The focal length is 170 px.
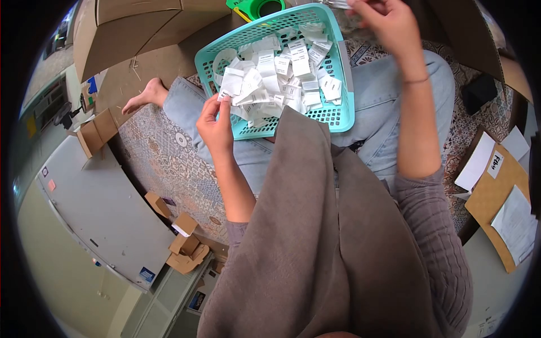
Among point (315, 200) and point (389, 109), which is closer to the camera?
point (315, 200)

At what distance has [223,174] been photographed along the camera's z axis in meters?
0.290

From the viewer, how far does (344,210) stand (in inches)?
8.25

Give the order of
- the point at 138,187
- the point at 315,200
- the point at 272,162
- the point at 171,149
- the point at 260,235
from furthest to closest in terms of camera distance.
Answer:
the point at 138,187, the point at 171,149, the point at 272,162, the point at 315,200, the point at 260,235

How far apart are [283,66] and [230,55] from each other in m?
0.161

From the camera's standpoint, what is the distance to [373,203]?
0.187 meters

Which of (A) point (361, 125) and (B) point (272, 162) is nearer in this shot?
(B) point (272, 162)

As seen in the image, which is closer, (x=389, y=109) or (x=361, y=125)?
(x=389, y=109)

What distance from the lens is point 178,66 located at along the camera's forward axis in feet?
1.397

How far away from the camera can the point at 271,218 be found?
0.177m

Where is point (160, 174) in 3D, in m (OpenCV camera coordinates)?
(-0.821, -0.011, 0.991)

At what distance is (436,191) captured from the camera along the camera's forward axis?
0.586 feet

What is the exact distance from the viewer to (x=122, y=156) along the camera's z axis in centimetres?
107.5

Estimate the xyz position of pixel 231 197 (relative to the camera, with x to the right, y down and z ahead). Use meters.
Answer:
(-0.088, 0.040, 0.308)

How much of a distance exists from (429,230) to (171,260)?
7.035 ft

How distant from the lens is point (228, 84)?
25.8 centimetres

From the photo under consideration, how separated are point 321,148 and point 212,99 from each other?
0.643 ft

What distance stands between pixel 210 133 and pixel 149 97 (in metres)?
0.489

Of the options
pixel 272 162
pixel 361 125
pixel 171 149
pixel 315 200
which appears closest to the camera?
pixel 315 200

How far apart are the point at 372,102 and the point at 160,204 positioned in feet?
5.515

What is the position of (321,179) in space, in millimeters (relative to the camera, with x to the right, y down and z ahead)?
(51, 4, 205)

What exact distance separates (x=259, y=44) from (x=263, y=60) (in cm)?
5.9

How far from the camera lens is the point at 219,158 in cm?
27.6
